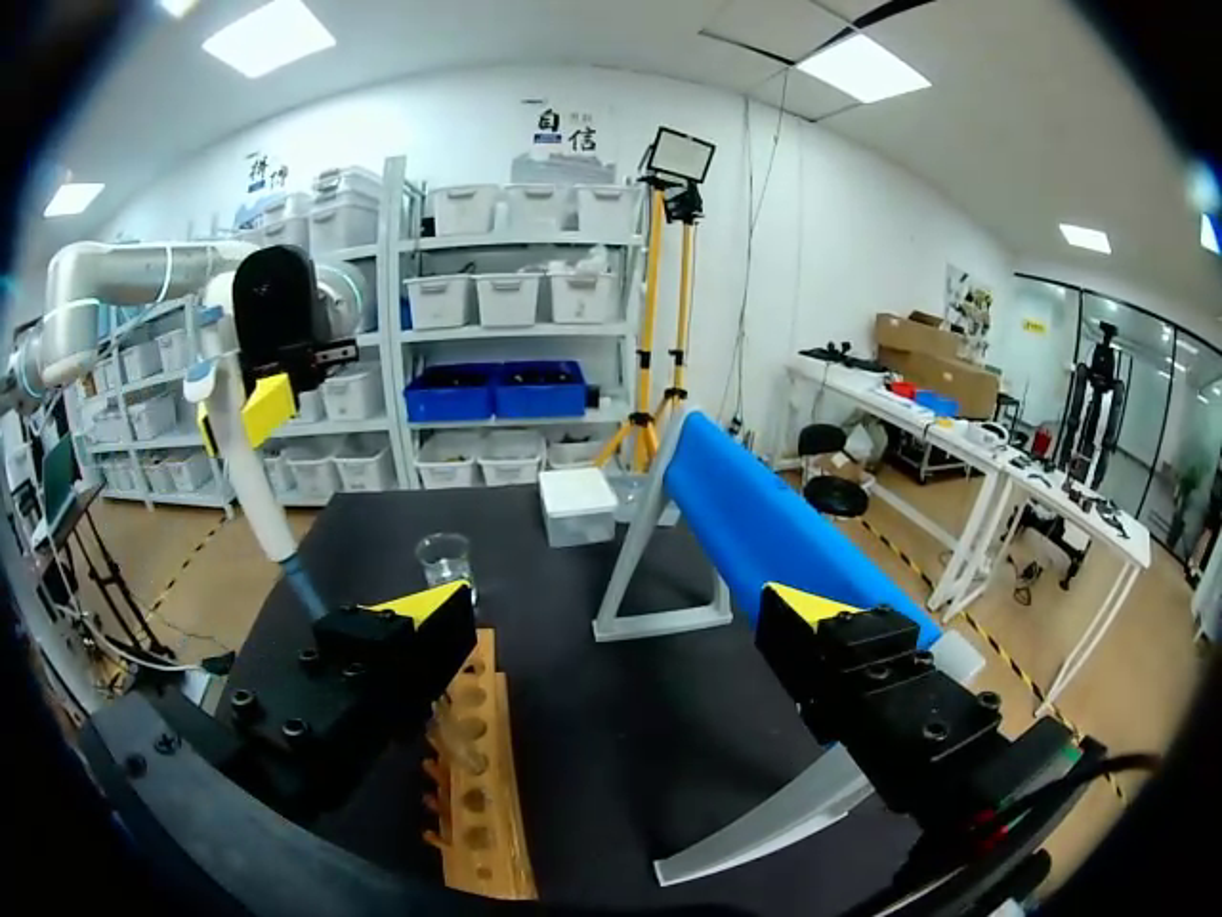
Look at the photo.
Estimate the white box at (579,497)'s real width, not how big it looks in the image. Give it in centimeters. Number only. 10.6
Tell me the distance from the viewpoint to the white box at (579,497). Give it in centimeters. Number only. 59.4
